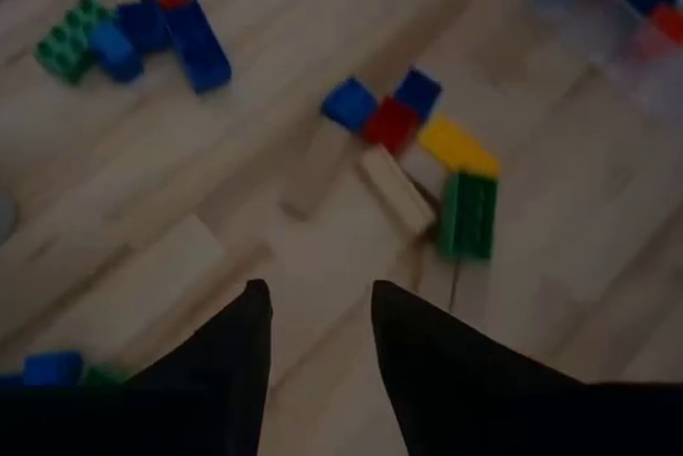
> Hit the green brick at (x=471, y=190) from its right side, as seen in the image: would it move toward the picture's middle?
Yes.
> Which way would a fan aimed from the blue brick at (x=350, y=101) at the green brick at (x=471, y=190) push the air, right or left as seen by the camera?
Right.
